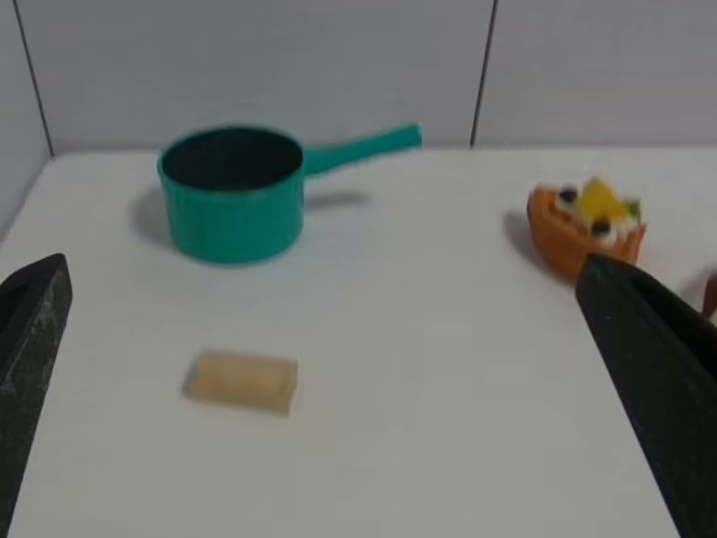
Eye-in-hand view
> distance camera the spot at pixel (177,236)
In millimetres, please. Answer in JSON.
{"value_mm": 519}
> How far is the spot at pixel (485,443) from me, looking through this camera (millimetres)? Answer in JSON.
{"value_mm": 404}
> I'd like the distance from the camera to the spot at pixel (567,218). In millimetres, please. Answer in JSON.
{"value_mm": 515}
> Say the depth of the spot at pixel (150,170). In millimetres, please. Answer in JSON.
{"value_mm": 617}
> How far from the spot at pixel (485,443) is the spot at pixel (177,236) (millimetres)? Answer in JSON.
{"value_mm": 269}
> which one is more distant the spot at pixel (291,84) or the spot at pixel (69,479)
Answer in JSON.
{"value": "spot at pixel (291,84)"}
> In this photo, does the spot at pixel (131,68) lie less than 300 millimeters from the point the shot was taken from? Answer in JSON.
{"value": false}
